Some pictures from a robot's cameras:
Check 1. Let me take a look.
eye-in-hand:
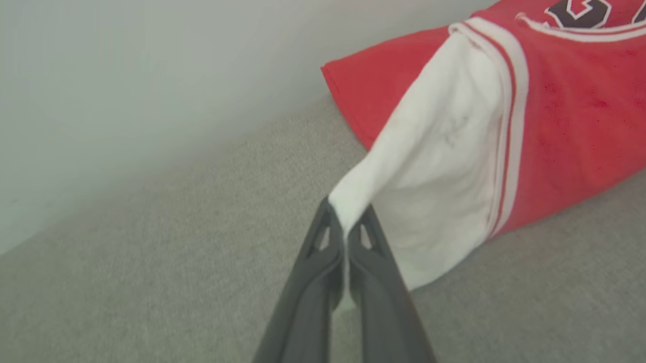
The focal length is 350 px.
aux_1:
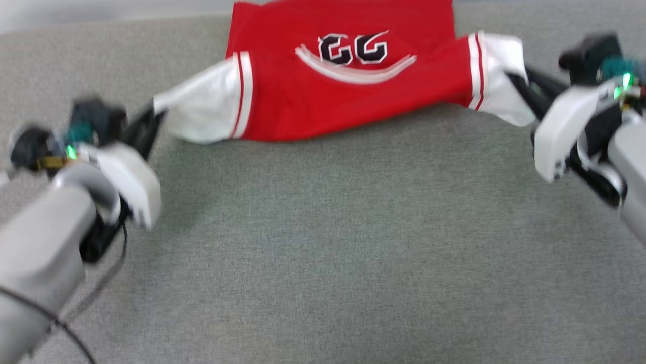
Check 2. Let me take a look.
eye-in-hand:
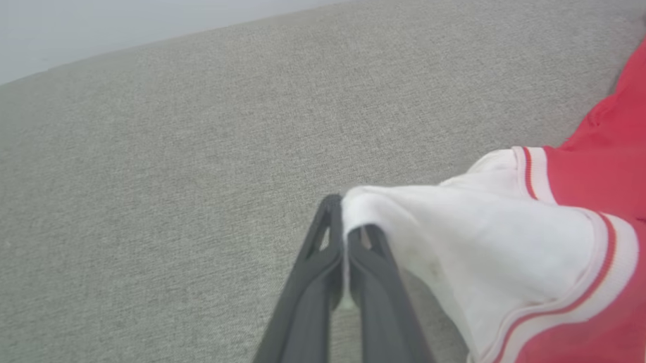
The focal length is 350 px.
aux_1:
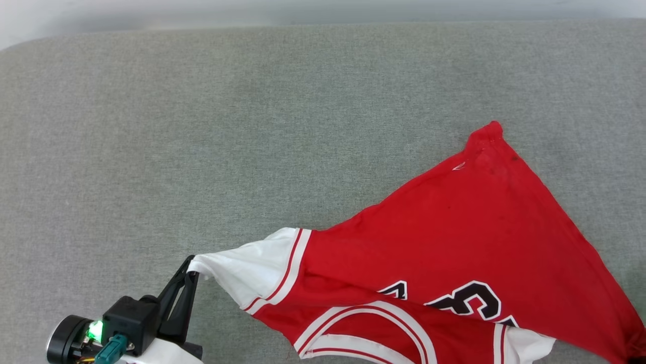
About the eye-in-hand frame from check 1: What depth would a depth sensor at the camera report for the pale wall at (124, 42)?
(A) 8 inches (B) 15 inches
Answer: (B)
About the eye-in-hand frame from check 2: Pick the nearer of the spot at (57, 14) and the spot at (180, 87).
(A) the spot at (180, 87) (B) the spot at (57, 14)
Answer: (A)
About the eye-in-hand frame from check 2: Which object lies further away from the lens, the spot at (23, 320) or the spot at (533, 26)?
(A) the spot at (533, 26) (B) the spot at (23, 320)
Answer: (A)
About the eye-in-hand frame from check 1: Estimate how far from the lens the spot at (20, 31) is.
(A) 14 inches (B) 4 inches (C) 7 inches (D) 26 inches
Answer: (A)
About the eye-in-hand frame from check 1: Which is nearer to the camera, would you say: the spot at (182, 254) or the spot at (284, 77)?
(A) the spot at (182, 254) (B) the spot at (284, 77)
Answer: (A)
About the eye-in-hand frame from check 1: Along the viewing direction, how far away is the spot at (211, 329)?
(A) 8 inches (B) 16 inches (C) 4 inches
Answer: (A)
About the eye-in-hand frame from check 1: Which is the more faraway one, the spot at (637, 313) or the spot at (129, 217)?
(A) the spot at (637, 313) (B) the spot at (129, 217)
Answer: (B)
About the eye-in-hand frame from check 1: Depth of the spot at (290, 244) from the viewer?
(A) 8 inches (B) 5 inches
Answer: (A)
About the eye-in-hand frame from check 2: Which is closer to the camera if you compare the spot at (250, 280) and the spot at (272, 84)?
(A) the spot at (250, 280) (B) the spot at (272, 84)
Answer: (A)
